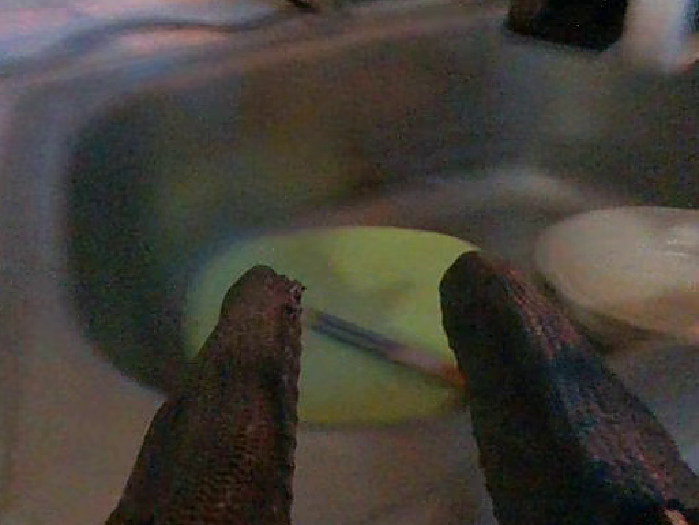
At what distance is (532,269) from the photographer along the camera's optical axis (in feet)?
1.43

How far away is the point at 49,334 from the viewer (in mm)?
159

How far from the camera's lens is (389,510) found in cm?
10.1

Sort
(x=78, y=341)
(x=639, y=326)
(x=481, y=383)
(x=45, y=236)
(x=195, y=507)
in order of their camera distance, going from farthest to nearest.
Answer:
(x=639, y=326)
(x=45, y=236)
(x=78, y=341)
(x=481, y=383)
(x=195, y=507)

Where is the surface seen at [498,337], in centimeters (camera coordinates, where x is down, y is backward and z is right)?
(1.1, -8.0, 2.1)

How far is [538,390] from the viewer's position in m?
0.07

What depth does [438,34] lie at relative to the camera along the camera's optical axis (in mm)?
450

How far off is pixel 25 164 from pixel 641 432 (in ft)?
0.97

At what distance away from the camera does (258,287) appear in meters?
0.09

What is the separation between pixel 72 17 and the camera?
1.344 feet

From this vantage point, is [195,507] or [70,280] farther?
[70,280]

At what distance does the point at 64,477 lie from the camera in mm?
119

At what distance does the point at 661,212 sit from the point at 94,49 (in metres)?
0.45

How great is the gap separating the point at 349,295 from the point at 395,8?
25.8 centimetres

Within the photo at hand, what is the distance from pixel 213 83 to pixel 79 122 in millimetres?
104

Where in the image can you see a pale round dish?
(656, 263)

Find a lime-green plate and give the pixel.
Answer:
[349, 310]

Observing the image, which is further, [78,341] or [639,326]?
[639,326]

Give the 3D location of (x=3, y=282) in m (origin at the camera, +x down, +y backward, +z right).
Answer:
(0.007, -0.183, -0.118)

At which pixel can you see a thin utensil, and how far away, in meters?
[376,345], 0.353 meters
